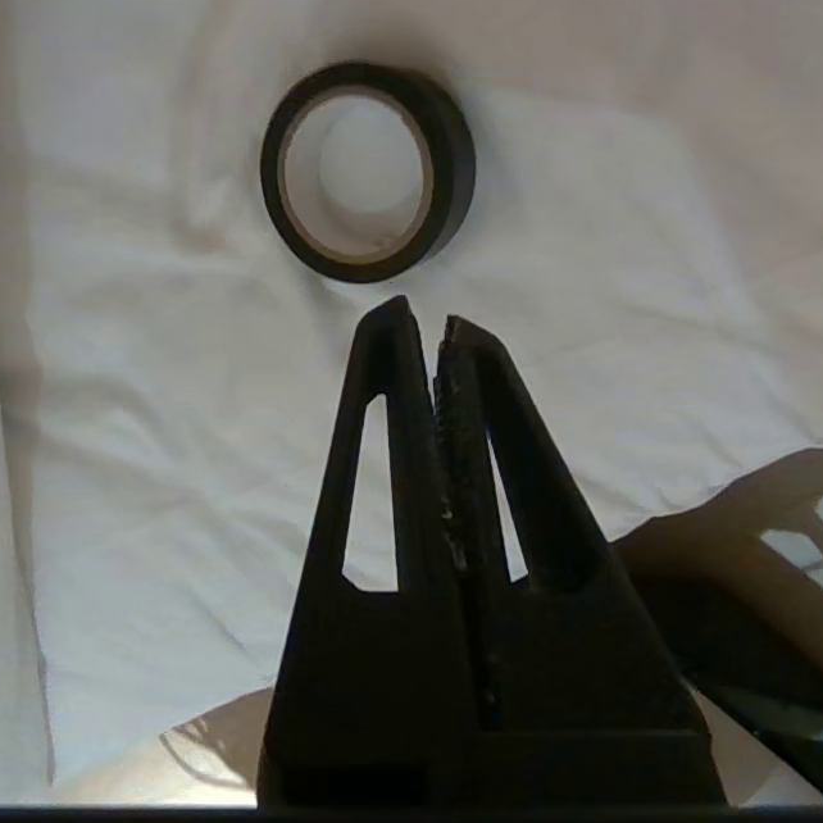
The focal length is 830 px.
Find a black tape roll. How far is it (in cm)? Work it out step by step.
Pixel: (428, 109)
Endpoints: (346, 279), (387, 67)
Size in the image = √((387 - 346)² + (279 - 67)²) = 216 px
Physical size ≈ 5.7 cm
Distance from the camera = focal length · physical size / size in the image = 830 · 5.7 / 216 = 21.9 cm
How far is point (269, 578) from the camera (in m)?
0.299
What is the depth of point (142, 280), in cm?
26.9
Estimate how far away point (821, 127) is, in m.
0.184
